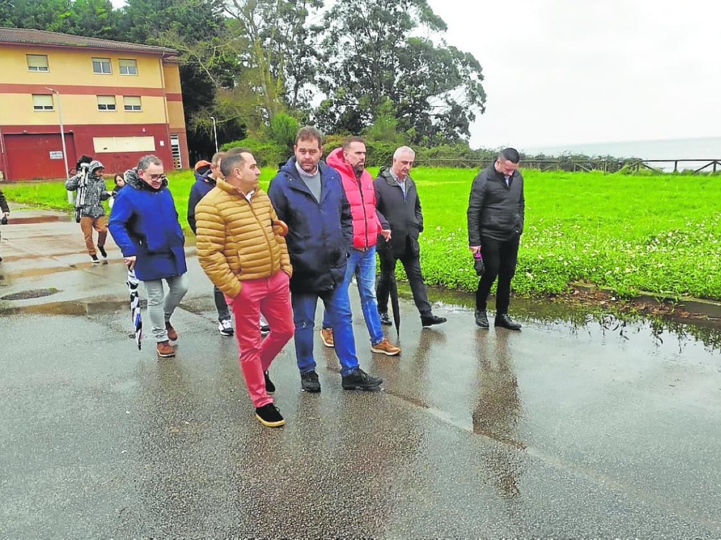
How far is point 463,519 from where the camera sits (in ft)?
9.75

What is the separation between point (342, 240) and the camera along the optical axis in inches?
180

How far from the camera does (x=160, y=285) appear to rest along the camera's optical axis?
5620 millimetres

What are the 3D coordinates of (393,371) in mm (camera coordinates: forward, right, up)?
(5115, 286, -875)

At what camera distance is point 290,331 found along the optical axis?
14.2 ft

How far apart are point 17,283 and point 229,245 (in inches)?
270

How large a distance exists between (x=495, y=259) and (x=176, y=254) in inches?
125

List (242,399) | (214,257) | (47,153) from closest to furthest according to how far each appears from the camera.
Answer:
(214,257) → (242,399) → (47,153)

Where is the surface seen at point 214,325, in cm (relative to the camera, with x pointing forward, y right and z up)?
(664, -163, -62)

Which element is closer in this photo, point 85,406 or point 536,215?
point 85,406

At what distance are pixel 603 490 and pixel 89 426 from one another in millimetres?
3352

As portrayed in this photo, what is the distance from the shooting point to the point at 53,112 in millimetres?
42042

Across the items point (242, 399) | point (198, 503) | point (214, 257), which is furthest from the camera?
point (242, 399)

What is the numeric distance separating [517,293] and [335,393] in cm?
363

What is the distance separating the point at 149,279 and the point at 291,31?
4638 centimetres

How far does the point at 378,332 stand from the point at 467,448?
1990 mm

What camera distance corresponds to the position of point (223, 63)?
48.1m

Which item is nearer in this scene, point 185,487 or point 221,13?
point 185,487

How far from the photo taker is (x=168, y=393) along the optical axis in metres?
4.75

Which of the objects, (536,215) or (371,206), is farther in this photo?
(536,215)

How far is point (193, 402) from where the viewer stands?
457 centimetres

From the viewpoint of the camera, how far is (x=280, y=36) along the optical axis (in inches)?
1856

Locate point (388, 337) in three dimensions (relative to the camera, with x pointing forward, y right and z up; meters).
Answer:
(6.03, 0.28, -0.69)
